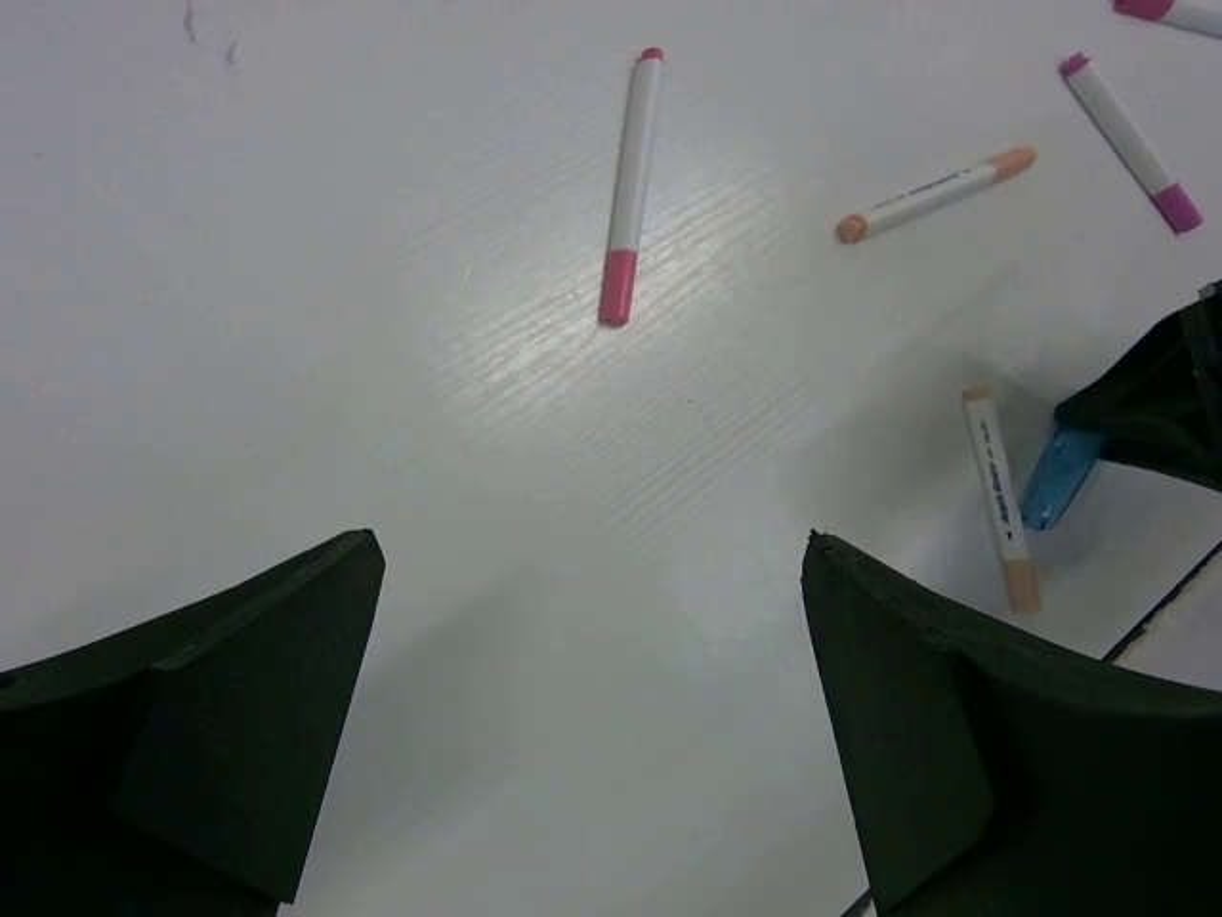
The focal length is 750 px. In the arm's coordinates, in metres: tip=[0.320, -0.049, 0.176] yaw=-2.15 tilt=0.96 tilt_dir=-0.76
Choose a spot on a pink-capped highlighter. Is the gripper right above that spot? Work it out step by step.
Pink-capped highlighter: at (646, 75)
Going straight down, the gripper lands at: (499, 530)
Error right in the picture ≈ 0.062 m
Error up in the picture ≈ 0.198 m
Picture right, in the arm's axes = (cos(yaw), sin(yaw)) = (cos(-2.15), sin(-2.15)) = (-0.547, -0.837)
Picture up, in the arm's axes = (-sin(yaw), cos(yaw)) = (0.837, -0.547)
Move = error right × picture right + error up × picture up = 0.062 × (-0.547, -0.837) + 0.198 × (0.837, -0.547) = (0.132, -0.160) m
Target = tip + move = (0.320, -0.049) + (0.132, -0.160) = (0.452, -0.209) m
Length of the move = √(0.132² + (-0.160)²) = 0.207 m
Lined up (within 0.02 m)? 0.207 ≥ 0.02, so no
